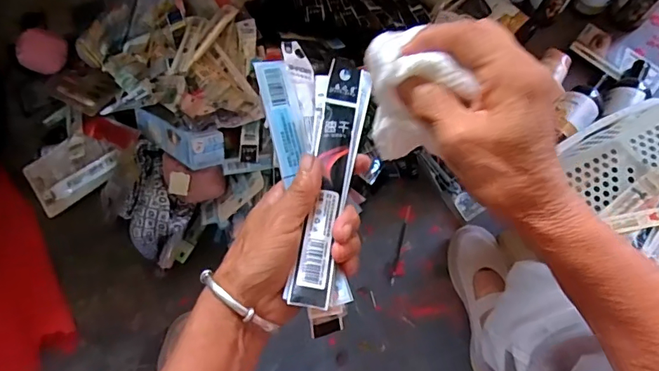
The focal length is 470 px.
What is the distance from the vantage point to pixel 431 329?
74.0 cm

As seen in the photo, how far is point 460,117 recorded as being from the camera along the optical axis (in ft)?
0.823

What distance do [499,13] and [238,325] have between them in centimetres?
74.0

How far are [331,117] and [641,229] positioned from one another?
1.631 feet

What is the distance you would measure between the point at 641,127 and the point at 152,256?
72.5 centimetres

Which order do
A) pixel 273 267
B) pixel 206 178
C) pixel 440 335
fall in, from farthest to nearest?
pixel 440 335 → pixel 206 178 → pixel 273 267

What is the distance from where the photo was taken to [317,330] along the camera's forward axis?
1.054 feet

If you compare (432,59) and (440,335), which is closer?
(432,59)

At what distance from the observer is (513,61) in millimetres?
239

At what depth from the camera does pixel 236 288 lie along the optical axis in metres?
0.288

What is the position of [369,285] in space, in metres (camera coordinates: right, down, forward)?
(0.064, 0.158, 0.747)

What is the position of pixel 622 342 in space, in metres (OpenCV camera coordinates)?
(0.156, 0.083, 0.251)

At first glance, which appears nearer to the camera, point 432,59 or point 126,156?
point 432,59

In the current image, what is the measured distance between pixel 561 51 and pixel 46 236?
37.08 inches

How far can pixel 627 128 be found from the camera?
641 millimetres

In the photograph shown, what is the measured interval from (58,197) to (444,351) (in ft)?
2.249

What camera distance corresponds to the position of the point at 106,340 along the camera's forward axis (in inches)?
30.16

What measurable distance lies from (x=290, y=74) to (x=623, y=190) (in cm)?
53.2

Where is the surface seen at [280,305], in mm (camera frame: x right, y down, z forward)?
(-31, 75, 298)

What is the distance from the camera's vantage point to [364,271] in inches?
29.54

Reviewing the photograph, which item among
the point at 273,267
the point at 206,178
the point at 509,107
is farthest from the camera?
the point at 206,178

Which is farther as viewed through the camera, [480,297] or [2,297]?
[2,297]

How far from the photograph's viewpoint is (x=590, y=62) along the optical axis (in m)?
0.836
